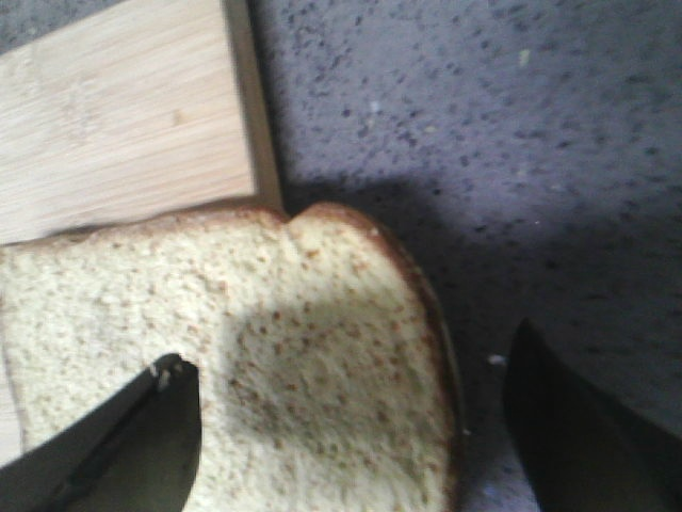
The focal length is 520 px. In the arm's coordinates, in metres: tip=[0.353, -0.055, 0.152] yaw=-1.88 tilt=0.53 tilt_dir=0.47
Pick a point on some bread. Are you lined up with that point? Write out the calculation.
Bread: at (304, 317)
Going straight down, the gripper lands at: (368, 375)
Gap right in the picture ~ -0.017 m
Gap up in the picture ~ 0.013 m
Picture right, in the arm's axes = (cos(yaw), sin(yaw)) = (cos(-1.88), sin(-1.88)) = (-0.304, -0.953)
Picture up, in the arm's axes = (-sin(yaw), cos(yaw)) = (0.953, -0.304)
Move = gap right * picture right + gap up * picture up = -0.017 * (-0.304, -0.953) + 0.013 * (0.953, -0.304) = (0.018, 0.012) m
New position = tip + move = (0.353, -0.055) + (0.018, 0.012) = (0.371, -0.043) m
Distance to move = sqrt(0.018**2 + 0.012**2) = 0.022 m
Lined up (within 0.02 m)? 0.022 >= 0.02, so no
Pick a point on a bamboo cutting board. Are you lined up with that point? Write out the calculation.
Bamboo cutting board: at (131, 117)
Going straight down, the gripper lands at: (368, 375)
Gap right in the picture ~ -0.085 m
Gap up in the picture ~ 0.075 m
Picture right, in the arm's axes = (cos(yaw), sin(yaw)) = (cos(-1.88), sin(-1.88)) = (-0.304, -0.953)
Picture up, in the arm's axes = (-sin(yaw), cos(yaw)) = (0.953, -0.304)
Move = gap right * picture right + gap up * picture up = -0.085 * (-0.304, -0.953) + 0.075 * (0.953, -0.304) = (0.097, 0.058) m
New position = tip + move = (0.353, -0.055) + (0.097, 0.058) = (0.450, 0.003) m
Distance to move = sqrt(0.097**2 + 0.058**2) = 0.113 m
Lined up (within 0.02 m)? 0.113 >= 0.02, so no
